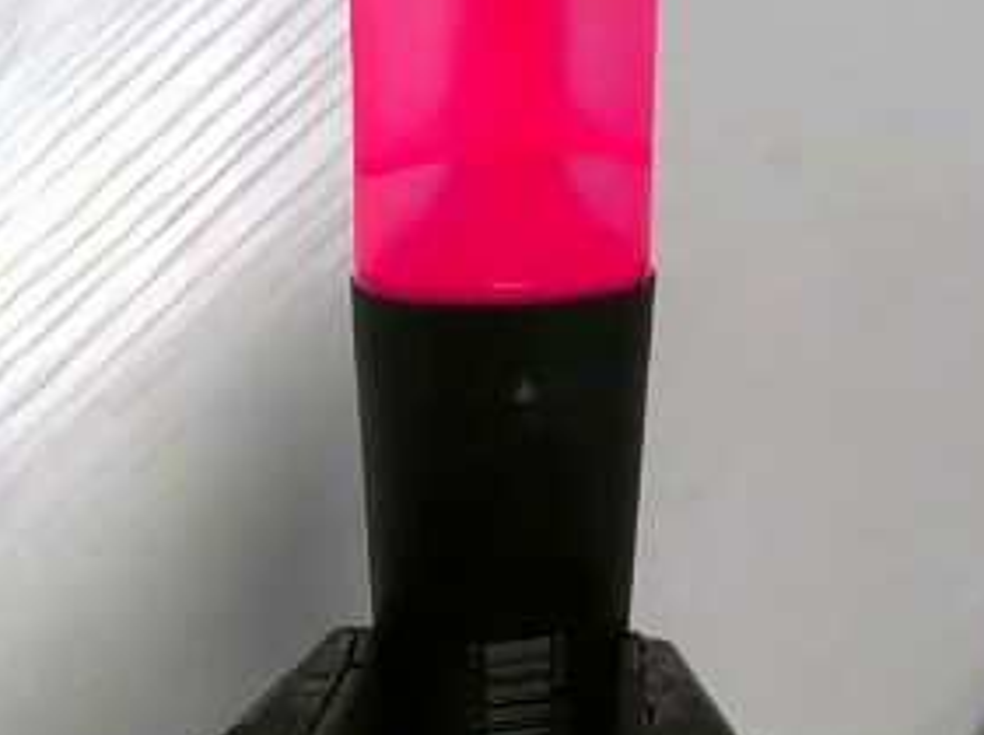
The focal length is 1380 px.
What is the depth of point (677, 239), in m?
0.270
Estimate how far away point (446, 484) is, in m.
0.124
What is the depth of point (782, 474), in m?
0.281
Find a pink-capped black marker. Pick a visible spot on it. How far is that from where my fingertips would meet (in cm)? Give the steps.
Where the fingertips would meet: pixel (501, 668), depth ≈ 14.9 cm
Pink-capped black marker: pixel (502, 8), depth ≈ 10.7 cm
Ahead = object depth - fingertip depth = 10.7 - 14.9 = -4.2 cm
Right of the fingertips ≈ 0.2 cm
Down from the fingertips ≈ -5.6 cm
Total distance = sqrt(ahead^2 + right^2 + down^2) = sqrt((-4.2)^2 + 0.2^2 + (-5.6)^2) = 7.0 cm
